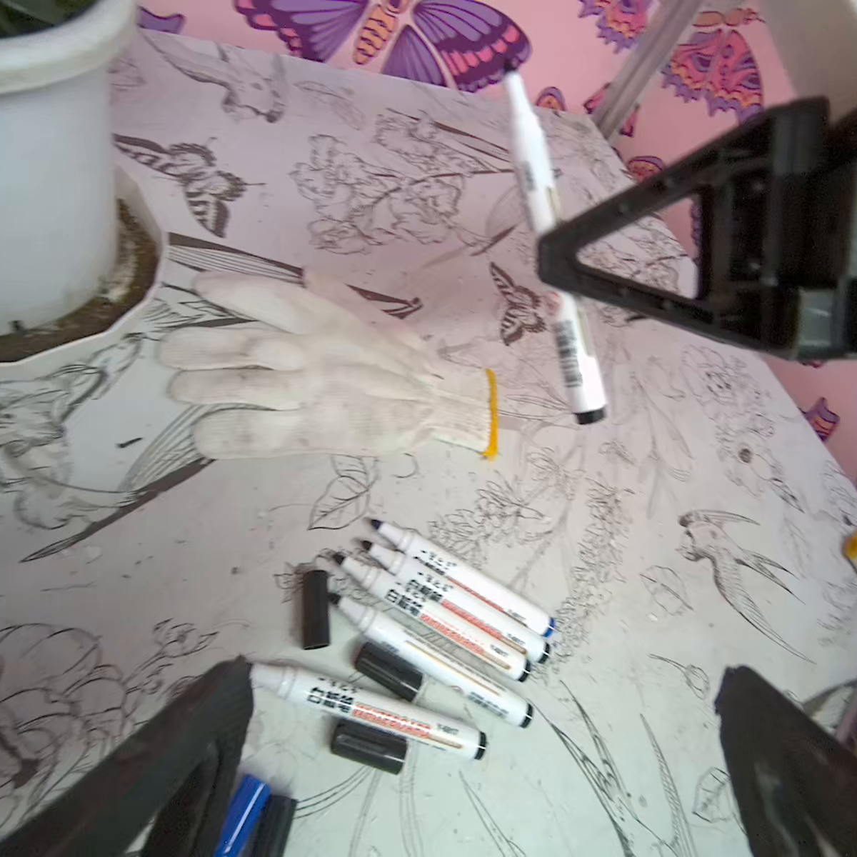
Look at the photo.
- how much further does the gripper need to advance to be level with the blue cap at (241, 813)
Measure in millimeters.
- 43 millimeters
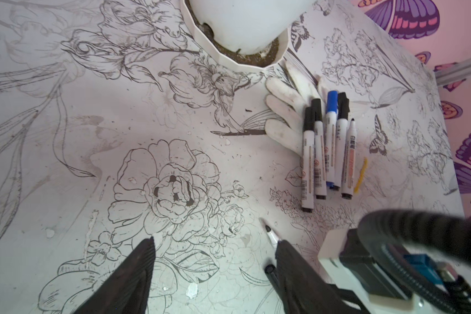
- how much further does the gripper need to advance to be level with the white glove at (285, 134)
Measure in millimeters.
- 171 millimeters
